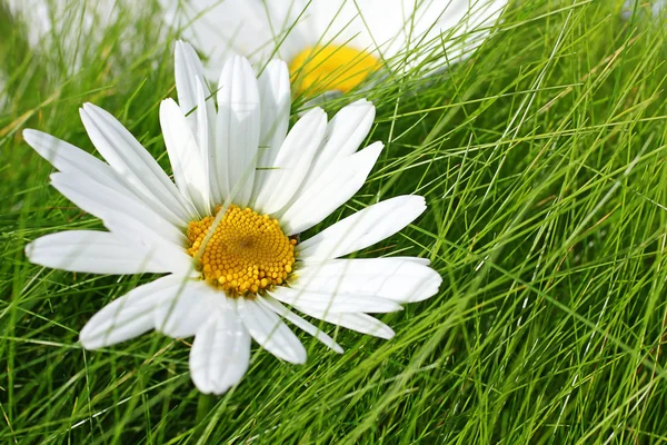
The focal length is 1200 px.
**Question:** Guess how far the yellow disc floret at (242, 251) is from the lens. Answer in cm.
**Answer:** 18.9

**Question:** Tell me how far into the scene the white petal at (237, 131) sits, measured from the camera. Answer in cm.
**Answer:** 19.9

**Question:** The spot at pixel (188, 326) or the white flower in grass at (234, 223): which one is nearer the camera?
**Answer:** spot at pixel (188, 326)

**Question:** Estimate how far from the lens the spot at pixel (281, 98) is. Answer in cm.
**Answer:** 20.4

